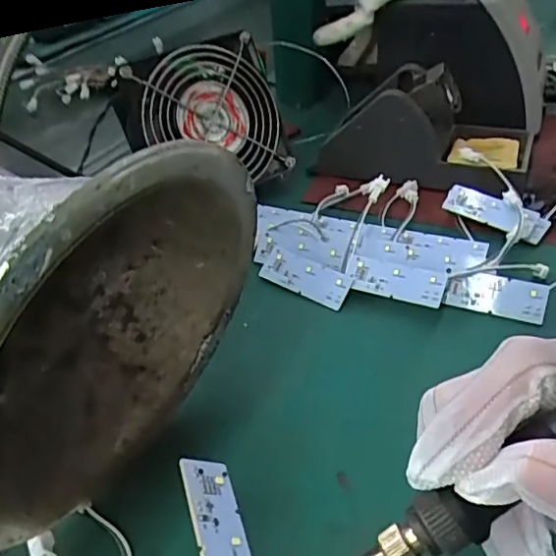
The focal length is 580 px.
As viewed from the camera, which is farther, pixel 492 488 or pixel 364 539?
pixel 364 539

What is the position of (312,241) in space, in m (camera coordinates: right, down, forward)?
(0.025, -0.026, 0.420)

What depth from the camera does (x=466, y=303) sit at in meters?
0.37

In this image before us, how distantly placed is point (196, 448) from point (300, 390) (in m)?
0.07

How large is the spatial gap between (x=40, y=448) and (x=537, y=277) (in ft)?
1.01

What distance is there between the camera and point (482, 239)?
16.28 inches

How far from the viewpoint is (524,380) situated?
6.92 inches

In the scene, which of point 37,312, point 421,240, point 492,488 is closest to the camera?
point 492,488

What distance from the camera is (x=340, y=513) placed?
27.2cm

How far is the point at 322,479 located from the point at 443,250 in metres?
0.19

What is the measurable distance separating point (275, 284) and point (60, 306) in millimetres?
154

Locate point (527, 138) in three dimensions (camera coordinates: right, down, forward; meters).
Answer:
(0.213, -0.120, 0.501)

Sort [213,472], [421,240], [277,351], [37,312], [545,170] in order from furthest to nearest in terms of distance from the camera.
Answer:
1. [545,170]
2. [421,240]
3. [277,351]
4. [37,312]
5. [213,472]

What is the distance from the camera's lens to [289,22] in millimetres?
608

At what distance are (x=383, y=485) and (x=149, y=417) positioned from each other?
0.12m

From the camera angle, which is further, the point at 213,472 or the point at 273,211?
the point at 273,211

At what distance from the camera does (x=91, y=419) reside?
29.0cm

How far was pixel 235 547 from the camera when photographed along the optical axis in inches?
8.70

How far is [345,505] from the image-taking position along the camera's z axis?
0.28m

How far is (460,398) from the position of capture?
18.0 centimetres

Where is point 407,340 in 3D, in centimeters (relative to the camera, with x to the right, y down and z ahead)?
(7.7, 3.7, 35.1)

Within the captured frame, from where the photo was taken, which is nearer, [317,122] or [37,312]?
[37,312]

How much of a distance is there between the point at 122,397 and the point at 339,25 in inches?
16.57
